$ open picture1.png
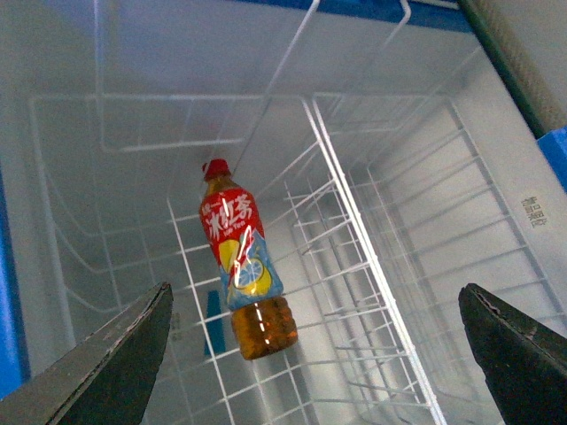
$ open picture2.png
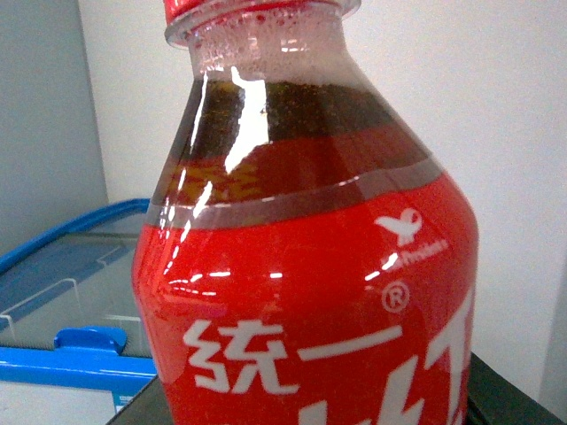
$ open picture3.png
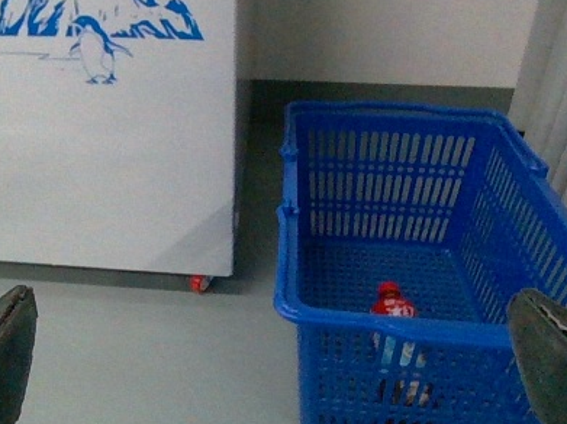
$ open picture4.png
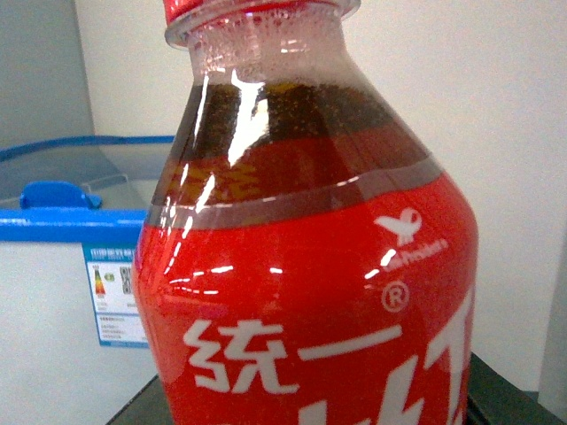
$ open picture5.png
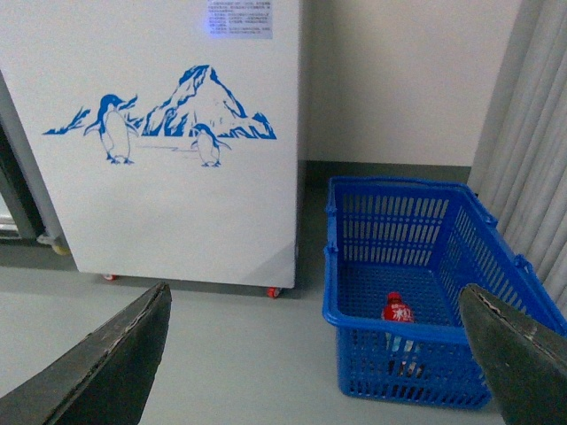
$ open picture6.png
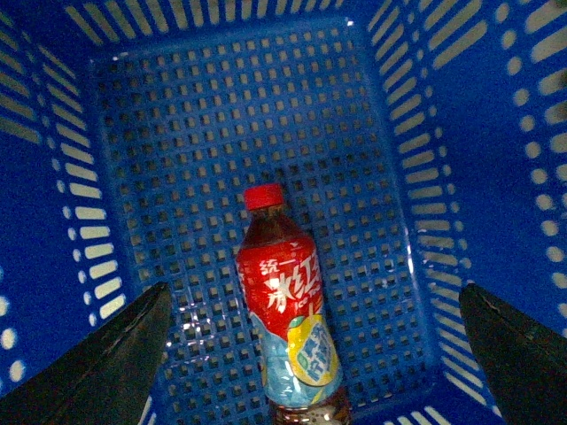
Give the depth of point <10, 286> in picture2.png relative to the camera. about 57.0 cm
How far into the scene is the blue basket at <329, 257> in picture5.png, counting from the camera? about 64.8 cm
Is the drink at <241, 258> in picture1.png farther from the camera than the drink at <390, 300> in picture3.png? no
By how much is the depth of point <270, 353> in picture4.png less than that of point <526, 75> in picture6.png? 13.5 cm
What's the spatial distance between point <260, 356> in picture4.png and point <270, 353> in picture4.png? about 0.2 cm
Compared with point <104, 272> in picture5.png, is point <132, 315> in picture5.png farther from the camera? no
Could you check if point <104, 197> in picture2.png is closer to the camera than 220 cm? yes
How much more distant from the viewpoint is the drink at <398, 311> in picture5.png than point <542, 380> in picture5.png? about 66.0 cm
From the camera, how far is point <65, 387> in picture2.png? about 39.9 cm
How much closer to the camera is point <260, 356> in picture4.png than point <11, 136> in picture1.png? 16.1 cm
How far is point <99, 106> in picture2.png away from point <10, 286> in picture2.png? about 48.6 cm
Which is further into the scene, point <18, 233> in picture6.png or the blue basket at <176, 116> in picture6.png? the blue basket at <176, 116> in picture6.png
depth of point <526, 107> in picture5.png about 82.8 cm
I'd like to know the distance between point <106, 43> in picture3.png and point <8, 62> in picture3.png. about 12.0 cm
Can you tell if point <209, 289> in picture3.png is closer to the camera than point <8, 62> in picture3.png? no
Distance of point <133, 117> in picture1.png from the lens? about 28.6 cm
